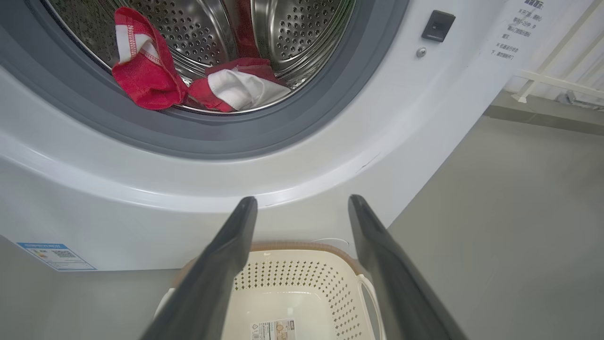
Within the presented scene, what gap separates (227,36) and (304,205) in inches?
14.69

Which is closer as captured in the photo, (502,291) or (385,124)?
(385,124)

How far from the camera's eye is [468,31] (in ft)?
0.604

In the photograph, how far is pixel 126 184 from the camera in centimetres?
26.1

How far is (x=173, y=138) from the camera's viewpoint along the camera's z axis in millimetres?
238

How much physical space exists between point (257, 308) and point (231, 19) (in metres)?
0.546

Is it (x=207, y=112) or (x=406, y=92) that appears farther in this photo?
(x=207, y=112)

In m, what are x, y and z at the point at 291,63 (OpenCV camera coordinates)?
(-0.023, -0.220, 0.487)

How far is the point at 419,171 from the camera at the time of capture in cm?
29.5

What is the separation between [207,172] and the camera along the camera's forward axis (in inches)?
10.70

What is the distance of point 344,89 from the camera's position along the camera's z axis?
215 mm

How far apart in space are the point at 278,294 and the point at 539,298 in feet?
2.054

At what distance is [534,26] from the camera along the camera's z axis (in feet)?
0.566

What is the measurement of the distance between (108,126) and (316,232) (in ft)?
1.009

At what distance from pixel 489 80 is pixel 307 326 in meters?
0.456

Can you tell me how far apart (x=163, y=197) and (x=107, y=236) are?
0.122m

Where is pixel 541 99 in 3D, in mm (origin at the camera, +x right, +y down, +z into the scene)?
(1437, -404, 1303)

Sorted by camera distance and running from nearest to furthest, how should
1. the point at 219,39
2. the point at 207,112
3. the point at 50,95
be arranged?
the point at 50,95 < the point at 207,112 < the point at 219,39

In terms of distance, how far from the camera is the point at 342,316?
1.301 feet

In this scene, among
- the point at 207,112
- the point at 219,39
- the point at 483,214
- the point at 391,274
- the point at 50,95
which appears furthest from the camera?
the point at 483,214

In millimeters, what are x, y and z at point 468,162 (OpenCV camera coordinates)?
(630, -15, 856)

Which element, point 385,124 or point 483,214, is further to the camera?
point 483,214

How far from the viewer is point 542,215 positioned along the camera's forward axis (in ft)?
2.373
